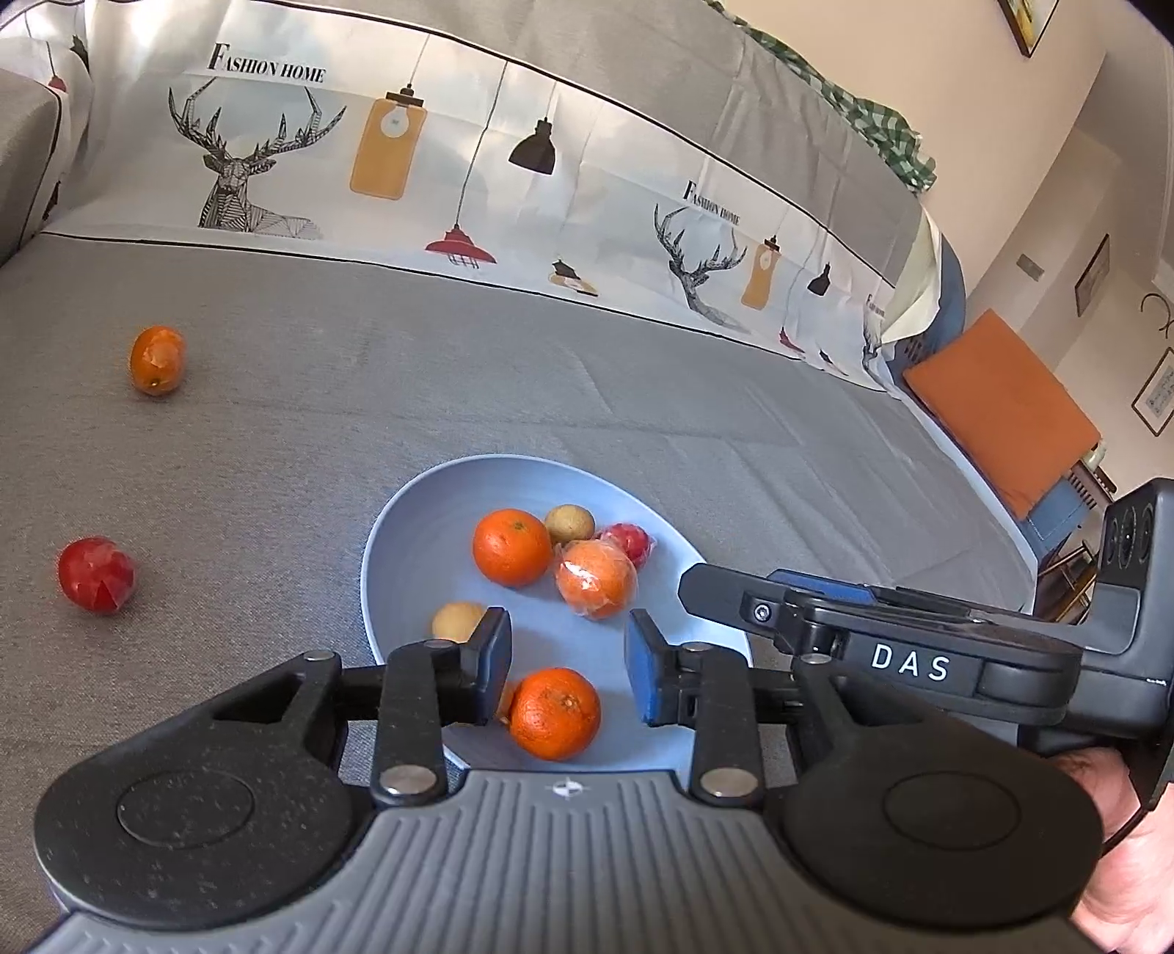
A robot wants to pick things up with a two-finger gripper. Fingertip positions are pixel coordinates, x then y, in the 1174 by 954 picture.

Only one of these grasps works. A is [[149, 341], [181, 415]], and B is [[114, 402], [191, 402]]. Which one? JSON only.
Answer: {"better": "A", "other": "slips"}

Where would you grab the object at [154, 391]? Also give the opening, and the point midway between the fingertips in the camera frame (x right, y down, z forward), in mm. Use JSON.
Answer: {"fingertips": [[114, 382], [202, 373]], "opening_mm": 56, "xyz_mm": [-229, -62, 235]}

